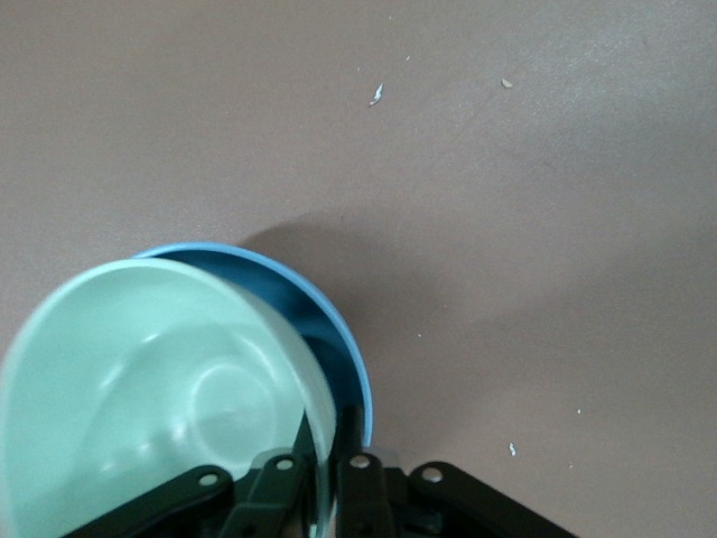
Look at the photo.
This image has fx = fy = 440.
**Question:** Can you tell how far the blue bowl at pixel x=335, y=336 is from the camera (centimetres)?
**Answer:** 19.6 cm

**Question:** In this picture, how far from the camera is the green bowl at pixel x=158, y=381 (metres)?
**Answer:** 0.188 m

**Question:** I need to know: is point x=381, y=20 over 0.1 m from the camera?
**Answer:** Yes

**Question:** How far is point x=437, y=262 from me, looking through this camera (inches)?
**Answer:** 8.0 in

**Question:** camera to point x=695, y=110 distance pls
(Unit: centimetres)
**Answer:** 18.2 cm

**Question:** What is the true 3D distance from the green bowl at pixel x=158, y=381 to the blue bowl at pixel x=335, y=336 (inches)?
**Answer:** 3.1 in

